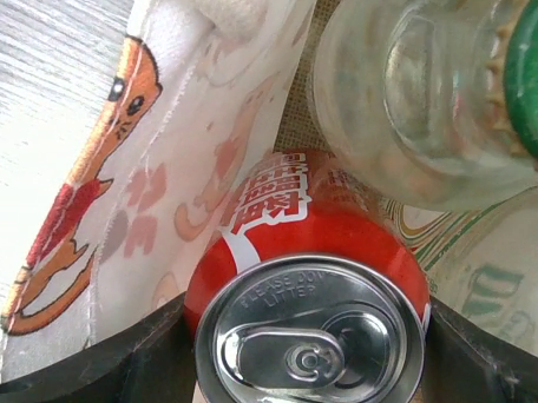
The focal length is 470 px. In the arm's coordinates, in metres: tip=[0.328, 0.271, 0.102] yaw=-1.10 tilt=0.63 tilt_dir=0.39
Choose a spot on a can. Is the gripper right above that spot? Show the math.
Can: pixel (306, 302)
Where the gripper would land: (307, 303)
Error right in the image ≈ -0.002 m
Error up in the image ≈ 0.014 m
Image right, in the arm's axes = (cos(yaw), sin(yaw)) = (cos(-1.10), sin(-1.10)) = (0.454, -0.891)
Image up, in the arm's axes = (-sin(yaw), cos(yaw)) = (0.891, 0.454)
Move = error right * image right + error up * image up = -0.002 * (0.454, -0.891) + 0.014 * (0.891, 0.454) = (0.012, 0.008) m
Target = tip + move = (0.328, 0.271) + (0.012, 0.008) = (0.340, 0.279) m
Distance to move = sqrt(0.012^2 + 0.008^2) = 0.014 m
Lined up (within 0.02 m)? 0.014 < 0.02, so yes
